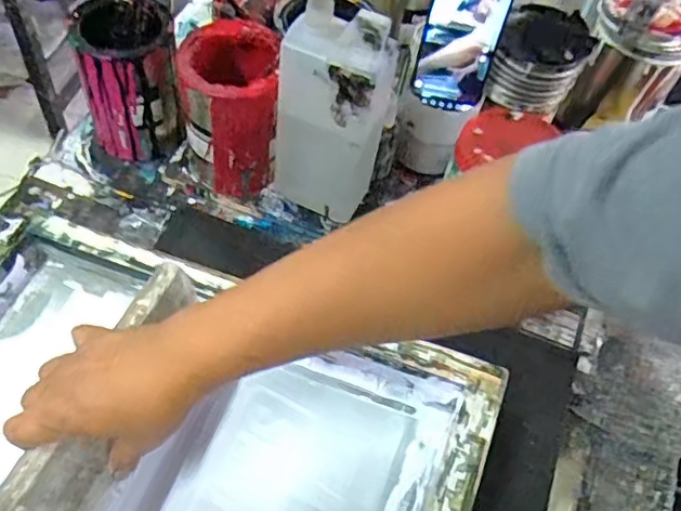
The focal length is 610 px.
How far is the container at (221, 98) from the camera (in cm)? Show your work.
Edge pixels: (228, 19), (221, 195)
True size ≈ 19.1 cm
Apparent size = √((228 - 221)² + (195 - 19)²) = 176 px
Distance = focal length × true size / apparent size = 610 × 19.1 / 176 = 66.2 cm
